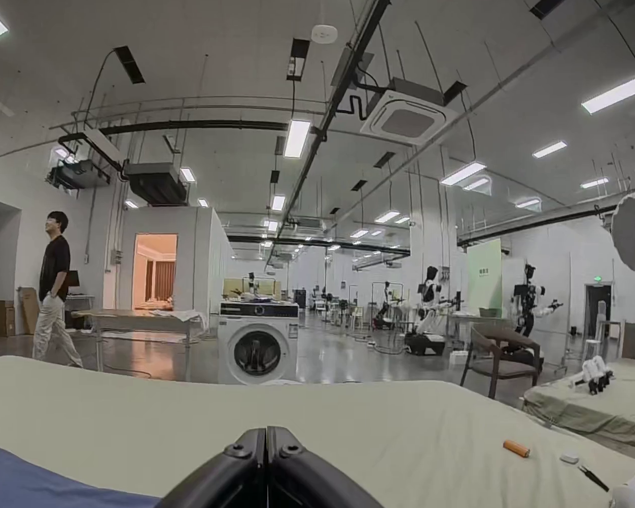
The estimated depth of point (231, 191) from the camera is 359.4 in.
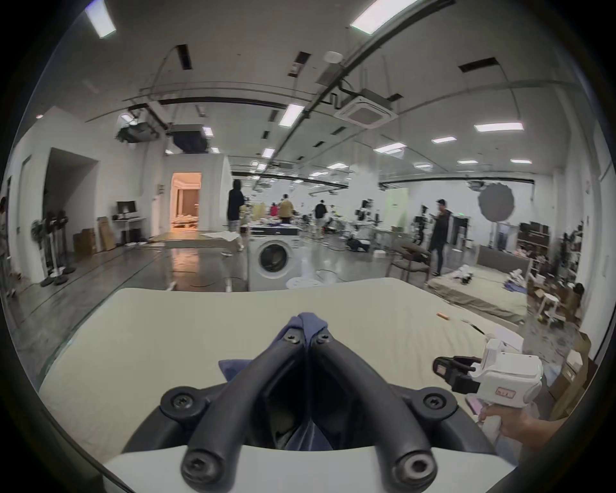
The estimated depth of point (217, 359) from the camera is 18.4 in.
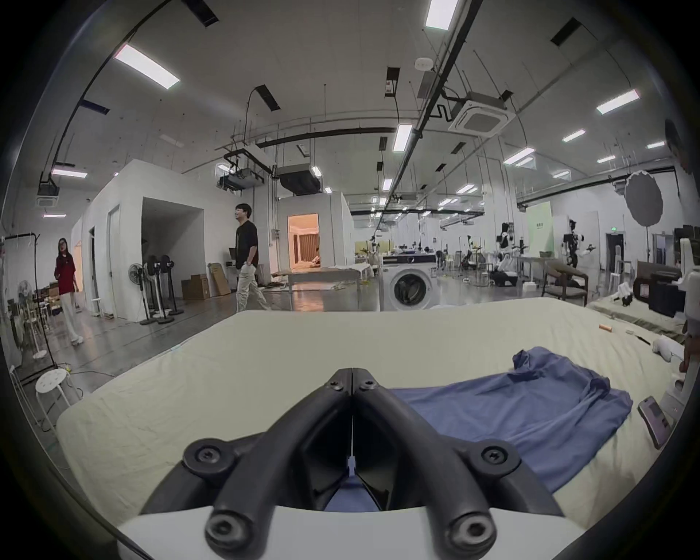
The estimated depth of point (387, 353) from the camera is 23.5 in.
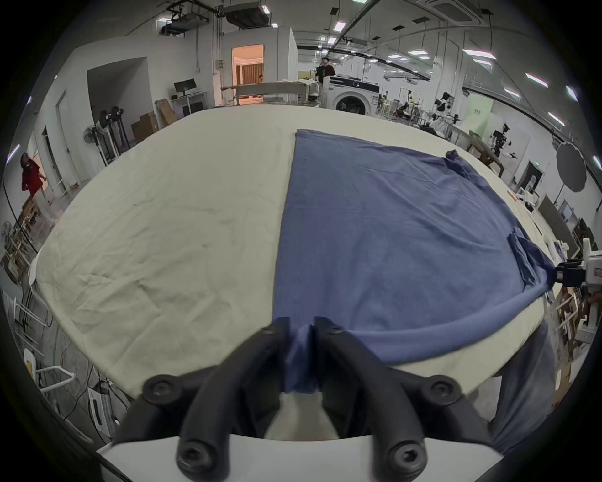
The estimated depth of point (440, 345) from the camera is 4.4 in.
